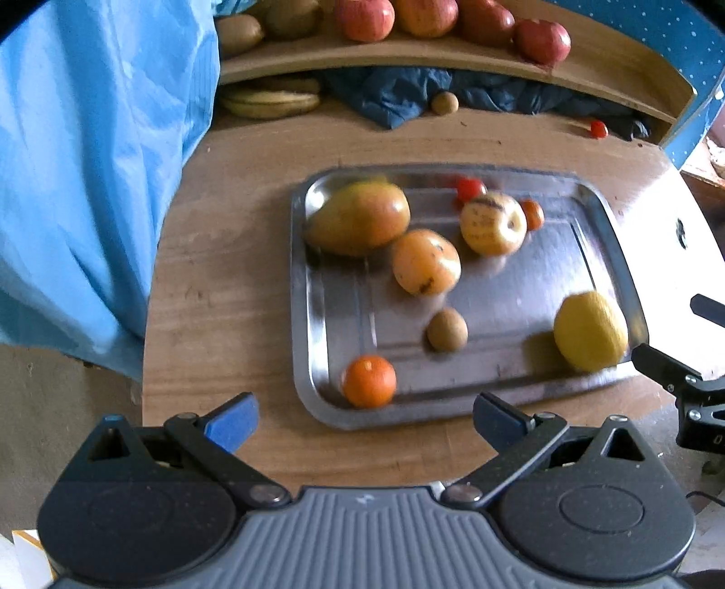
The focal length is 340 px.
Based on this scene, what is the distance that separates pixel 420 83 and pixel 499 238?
19.8 centimetres

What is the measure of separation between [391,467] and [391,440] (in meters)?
0.018

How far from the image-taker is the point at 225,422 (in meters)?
0.102

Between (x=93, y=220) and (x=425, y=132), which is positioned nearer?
(x=93, y=220)

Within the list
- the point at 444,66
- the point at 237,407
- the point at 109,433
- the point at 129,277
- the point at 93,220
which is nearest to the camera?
the point at 109,433

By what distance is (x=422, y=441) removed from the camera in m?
0.205

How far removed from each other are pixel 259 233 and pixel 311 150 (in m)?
0.103

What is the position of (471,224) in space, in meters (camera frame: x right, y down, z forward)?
(0.076, -0.064, 0.224)

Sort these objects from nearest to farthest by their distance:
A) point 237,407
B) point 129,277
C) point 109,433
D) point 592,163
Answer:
point 109,433
point 237,407
point 129,277
point 592,163

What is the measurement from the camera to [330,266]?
24.6 centimetres

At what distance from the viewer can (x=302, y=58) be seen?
25.4 cm

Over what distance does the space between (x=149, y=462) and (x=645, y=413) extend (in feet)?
1.095

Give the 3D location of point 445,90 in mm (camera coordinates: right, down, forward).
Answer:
(86, -242, 296)

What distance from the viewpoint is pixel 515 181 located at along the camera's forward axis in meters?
0.273

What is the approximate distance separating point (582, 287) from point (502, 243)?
0.315ft

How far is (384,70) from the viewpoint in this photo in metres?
0.274

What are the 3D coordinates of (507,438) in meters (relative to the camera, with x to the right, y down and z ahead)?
(0.048, 0.042, 0.102)

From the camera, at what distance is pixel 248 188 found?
273 mm

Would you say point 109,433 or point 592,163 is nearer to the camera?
point 109,433

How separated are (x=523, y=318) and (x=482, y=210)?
8.7 centimetres

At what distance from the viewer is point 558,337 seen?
0.683ft

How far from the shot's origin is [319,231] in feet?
0.720
